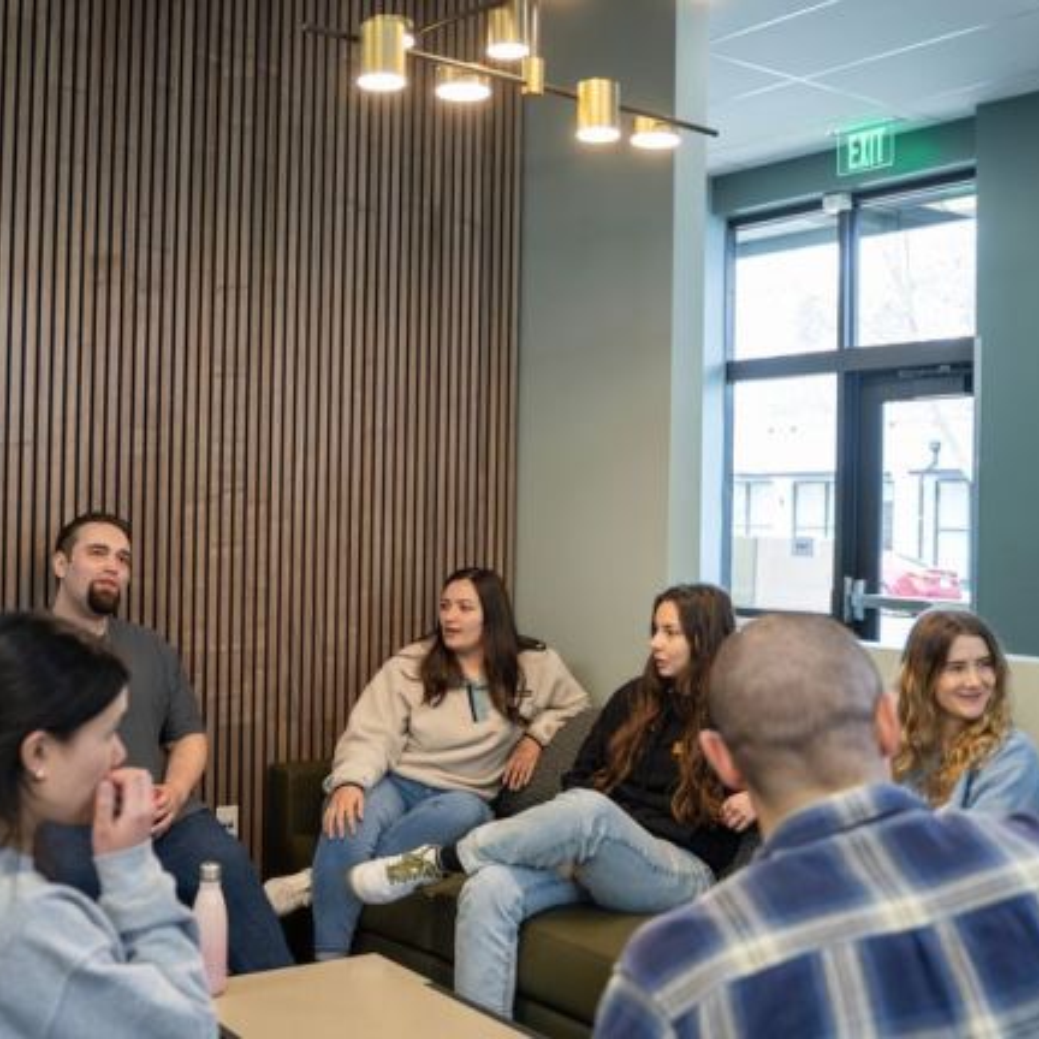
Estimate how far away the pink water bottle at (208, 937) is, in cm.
287.1
